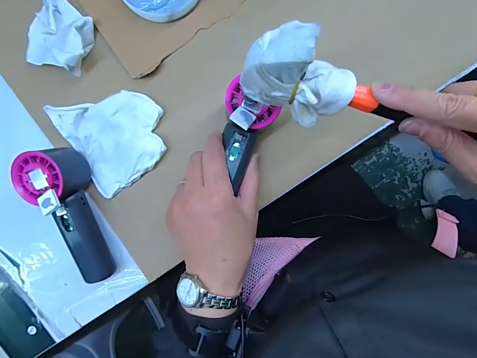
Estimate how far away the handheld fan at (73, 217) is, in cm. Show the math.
Edges: (20, 152), (114, 273)
True size ≈ 16.9 cm
Size in pixels = √((114 − 20)² + (273 − 152)²) = 153 px
Focal length ≈ 280 px
Depth = focal length × true size / size in pixels = 280 × 16.9 / 153 = 30.9 cm
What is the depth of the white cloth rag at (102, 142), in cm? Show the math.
Edges: (46, 105), (109, 198)
True size ≈ 12.9 cm
Size in pixels = √((109 − 46)² + (198 − 105)²) = 112 px
Depth = focal length × true size / size in pixels = 280 × 12.9 / 112 = 32.2 cm
